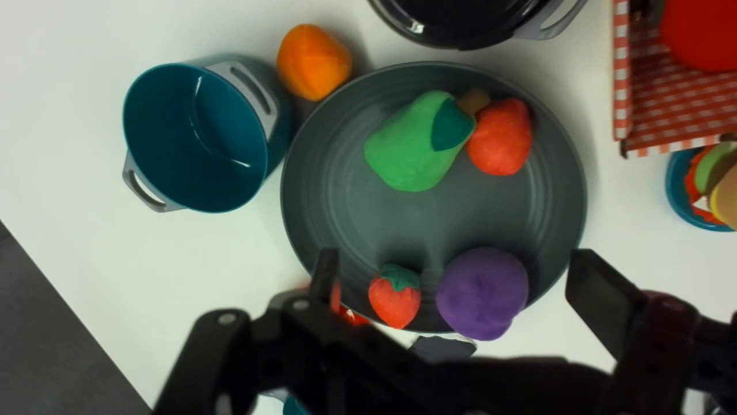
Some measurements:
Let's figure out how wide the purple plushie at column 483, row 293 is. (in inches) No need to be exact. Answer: 3 in.
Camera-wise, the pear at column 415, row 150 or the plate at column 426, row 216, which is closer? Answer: The pear.
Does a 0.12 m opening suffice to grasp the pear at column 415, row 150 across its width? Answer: Yes.
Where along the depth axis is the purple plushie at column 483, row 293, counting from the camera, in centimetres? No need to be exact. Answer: 35 cm.
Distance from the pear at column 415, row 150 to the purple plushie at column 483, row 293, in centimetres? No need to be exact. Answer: 14 cm.
